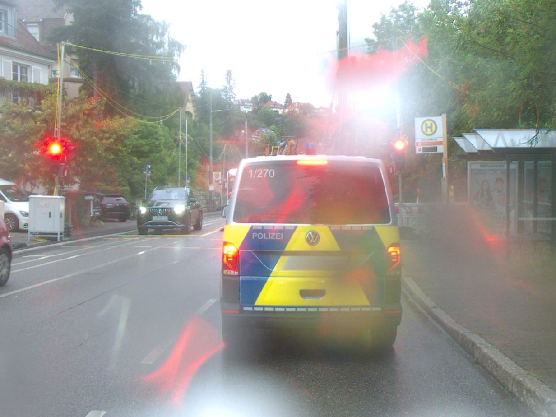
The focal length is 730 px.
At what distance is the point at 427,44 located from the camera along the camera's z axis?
117 feet

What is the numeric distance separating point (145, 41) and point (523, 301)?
39838mm

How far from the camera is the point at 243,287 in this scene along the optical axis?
699 cm

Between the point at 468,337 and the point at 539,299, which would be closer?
the point at 468,337

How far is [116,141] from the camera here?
31.9 metres

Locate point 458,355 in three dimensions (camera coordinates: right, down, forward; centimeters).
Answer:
(184, 143, 739)

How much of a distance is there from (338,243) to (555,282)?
641 centimetres

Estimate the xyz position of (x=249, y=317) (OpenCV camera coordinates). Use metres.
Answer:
(-0.27, 0.98, 6.96)

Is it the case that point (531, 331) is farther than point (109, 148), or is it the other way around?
point (109, 148)

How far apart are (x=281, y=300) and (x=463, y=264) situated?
9.13 metres

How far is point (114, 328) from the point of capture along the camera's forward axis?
8697mm

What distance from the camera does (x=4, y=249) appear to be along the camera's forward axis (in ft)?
39.7

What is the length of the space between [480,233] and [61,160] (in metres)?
13.3

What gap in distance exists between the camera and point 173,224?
28.1 meters

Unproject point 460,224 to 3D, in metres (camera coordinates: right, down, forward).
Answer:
(5.70, 0.46, 22.67)

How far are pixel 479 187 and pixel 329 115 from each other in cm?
3902

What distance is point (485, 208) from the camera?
747 inches

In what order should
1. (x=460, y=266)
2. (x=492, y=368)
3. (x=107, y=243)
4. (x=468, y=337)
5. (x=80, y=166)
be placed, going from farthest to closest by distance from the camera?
(x=80, y=166)
(x=107, y=243)
(x=460, y=266)
(x=468, y=337)
(x=492, y=368)

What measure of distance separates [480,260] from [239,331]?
1022 cm

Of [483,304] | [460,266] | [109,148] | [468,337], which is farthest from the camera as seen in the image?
[109,148]

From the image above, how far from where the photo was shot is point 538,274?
1242 centimetres

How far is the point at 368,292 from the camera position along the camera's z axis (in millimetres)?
6997
